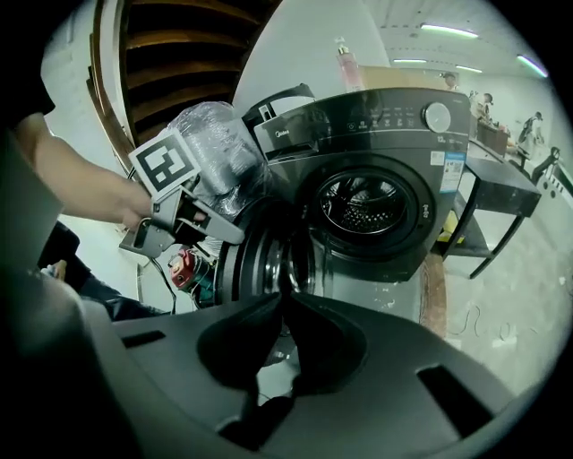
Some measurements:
For the dark front-loading washing machine @ <376, 134> versus pixel <212, 289>, closer to the camera is the dark front-loading washing machine @ <376, 134>.
Along the camera's viewing axis, pixel <376, 289> is 25 in out.
The straight-line distance between pixel <354, 272> and pixel <357, 115> is 28 in.
Looking at pixel <391, 253> and pixel <211, 292>, what sits nearer the lens is pixel <391, 253>.
Relative to the camera, pixel <354, 272> sits at a depth of 27 in.
